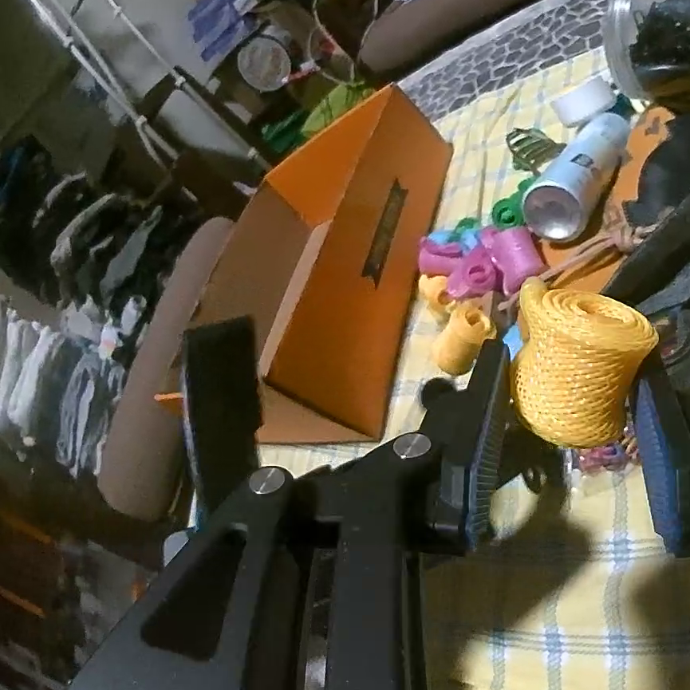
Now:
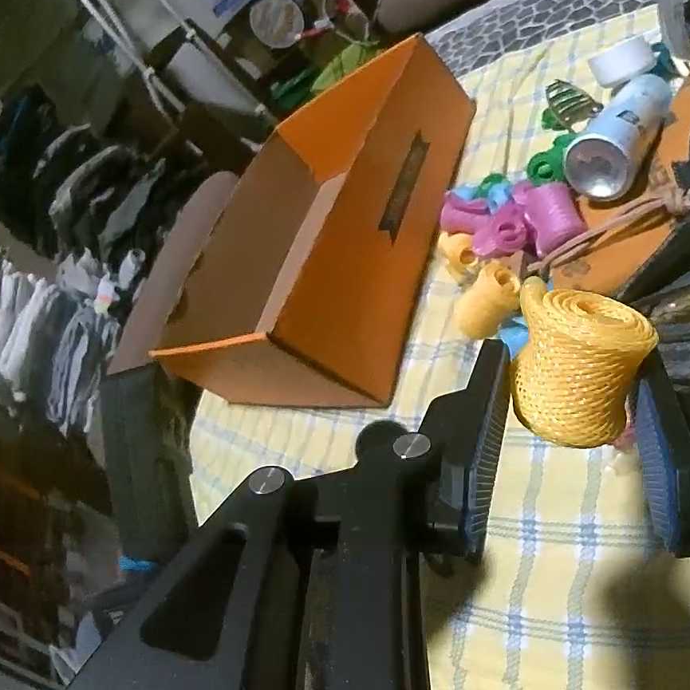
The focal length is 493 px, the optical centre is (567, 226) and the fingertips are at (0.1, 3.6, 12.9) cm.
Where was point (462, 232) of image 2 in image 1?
[439, 275]
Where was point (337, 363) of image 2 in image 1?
[331, 402]
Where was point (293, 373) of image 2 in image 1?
[290, 414]
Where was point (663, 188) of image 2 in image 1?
[614, 227]
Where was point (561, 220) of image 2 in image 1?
[522, 262]
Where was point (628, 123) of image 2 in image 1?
[581, 167]
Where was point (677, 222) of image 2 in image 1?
[626, 259]
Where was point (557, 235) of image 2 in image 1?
[520, 276]
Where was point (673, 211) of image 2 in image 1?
[623, 249]
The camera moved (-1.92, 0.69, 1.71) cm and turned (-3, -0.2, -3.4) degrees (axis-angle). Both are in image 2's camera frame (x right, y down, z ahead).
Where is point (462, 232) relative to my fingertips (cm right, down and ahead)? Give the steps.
Same point in image 1: (439, 275)
Lens distortion: too large to triangulate
Depth ≈ 30.7 cm
Right of the camera ≈ -6.7 cm
Down from the camera ≈ 0.4 cm
Offset = (right, down, depth) - fingertips = (-6.7, 0.4, 30.7) - (0.1, 3.6, 12.9) = (-6.8, -3.2, 17.8) cm
If I closed now, would that point be between the fingertips? no
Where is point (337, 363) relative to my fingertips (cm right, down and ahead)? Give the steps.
Same point in image 1: (331, 402)
Lens distortion: too large to triangulate
Depth ≈ 24.3 cm
Right of the camera ≈ -12.7 cm
Down from the camera ≈ 7.6 cm
Offset = (right, down, depth) - fingertips = (-12.7, 7.6, 24.3) - (0.1, 3.6, 12.9) = (-12.8, 4.0, 11.4) cm
If I closed now, would that point be between the fingertips? no
